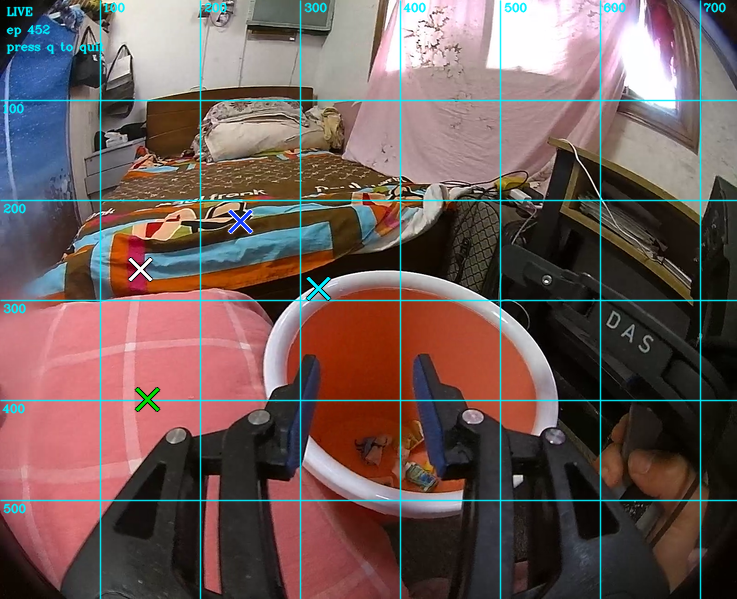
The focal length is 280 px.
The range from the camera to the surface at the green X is 14 cm.
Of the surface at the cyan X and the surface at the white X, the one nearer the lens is the surface at the cyan X.
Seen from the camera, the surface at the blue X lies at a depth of 53 cm.
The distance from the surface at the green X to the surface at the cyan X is 20 cm.
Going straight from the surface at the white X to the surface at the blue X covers 23 cm.
